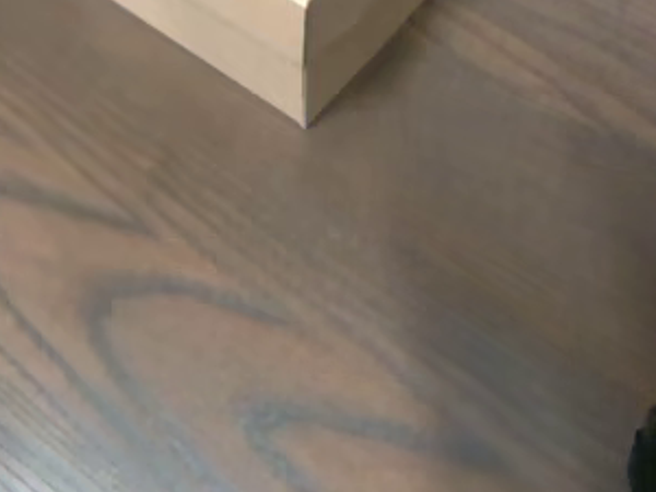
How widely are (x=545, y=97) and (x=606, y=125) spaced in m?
0.035

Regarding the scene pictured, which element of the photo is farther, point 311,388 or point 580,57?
point 580,57

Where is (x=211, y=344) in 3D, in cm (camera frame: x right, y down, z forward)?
(-5.5, 4.6, 33.2)

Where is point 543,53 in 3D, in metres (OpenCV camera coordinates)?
(0.121, -0.109, 0.402)

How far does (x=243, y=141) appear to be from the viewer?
0.375 m

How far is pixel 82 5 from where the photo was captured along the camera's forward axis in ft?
1.342

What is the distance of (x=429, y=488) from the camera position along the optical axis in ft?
1.021

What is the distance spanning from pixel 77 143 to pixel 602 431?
293 millimetres

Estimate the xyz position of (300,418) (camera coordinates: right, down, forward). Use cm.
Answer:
(-1.3, 7.6, 32.1)

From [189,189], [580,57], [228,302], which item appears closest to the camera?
[228,302]

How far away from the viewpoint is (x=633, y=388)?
1.085ft

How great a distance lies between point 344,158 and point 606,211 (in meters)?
0.134

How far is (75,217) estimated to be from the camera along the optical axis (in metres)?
0.356

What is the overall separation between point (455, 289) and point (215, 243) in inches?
4.70

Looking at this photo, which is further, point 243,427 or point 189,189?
point 189,189

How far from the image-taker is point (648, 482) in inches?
3.81

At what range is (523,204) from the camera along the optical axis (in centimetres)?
36.5

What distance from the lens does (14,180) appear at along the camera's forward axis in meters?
0.363

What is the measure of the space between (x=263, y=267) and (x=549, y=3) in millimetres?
233

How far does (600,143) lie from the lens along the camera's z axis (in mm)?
380

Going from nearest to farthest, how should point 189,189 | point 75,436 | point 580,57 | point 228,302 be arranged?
point 75,436 → point 228,302 → point 189,189 → point 580,57

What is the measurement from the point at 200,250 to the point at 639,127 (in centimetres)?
24.0

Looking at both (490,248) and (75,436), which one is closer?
(75,436)
